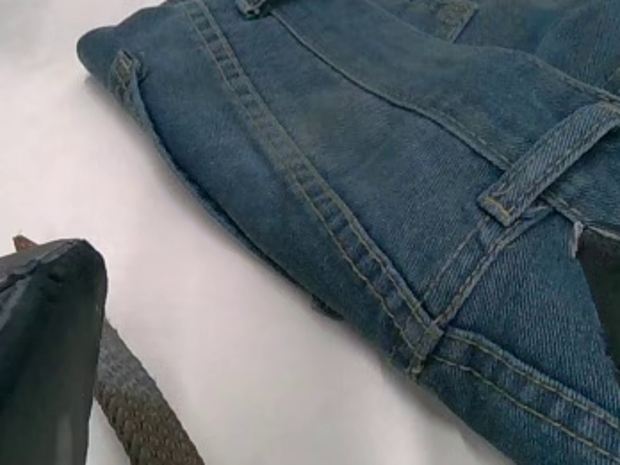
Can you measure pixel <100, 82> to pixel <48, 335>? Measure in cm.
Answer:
25.9
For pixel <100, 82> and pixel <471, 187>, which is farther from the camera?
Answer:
pixel <100, 82>
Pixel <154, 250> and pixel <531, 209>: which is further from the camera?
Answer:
pixel <154, 250>
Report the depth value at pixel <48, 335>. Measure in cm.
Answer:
7.4
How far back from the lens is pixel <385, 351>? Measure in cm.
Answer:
20.8
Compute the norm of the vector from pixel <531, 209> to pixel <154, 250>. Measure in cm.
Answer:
13.0
